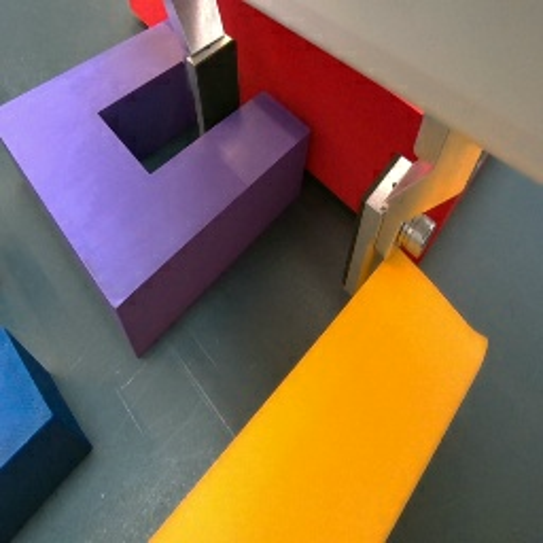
What distance is the spot at pixel (505,442) from the camera at?

12.4 centimetres

Which object has the greater depth, the spot at pixel (126,461) or the spot at pixel (18,126)?

the spot at pixel (18,126)

How much distance separates the camera from the spot at pixel (26,370)?

9.5 centimetres

